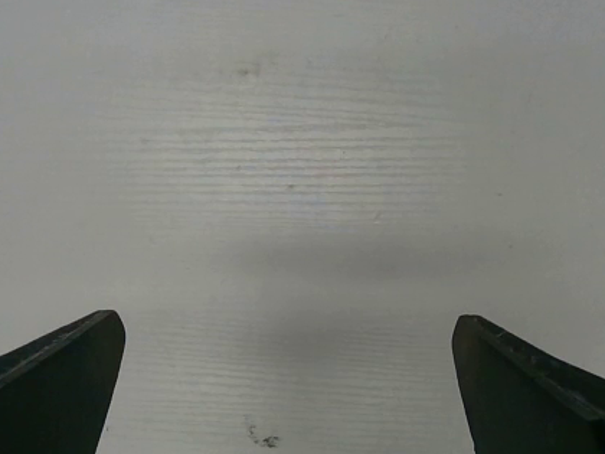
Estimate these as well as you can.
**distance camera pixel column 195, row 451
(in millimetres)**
284

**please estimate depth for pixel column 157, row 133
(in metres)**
0.283

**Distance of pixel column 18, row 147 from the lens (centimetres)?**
28.5

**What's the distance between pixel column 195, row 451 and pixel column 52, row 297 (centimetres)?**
10.8

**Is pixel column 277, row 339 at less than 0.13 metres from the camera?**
no

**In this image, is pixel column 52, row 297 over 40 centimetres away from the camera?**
no

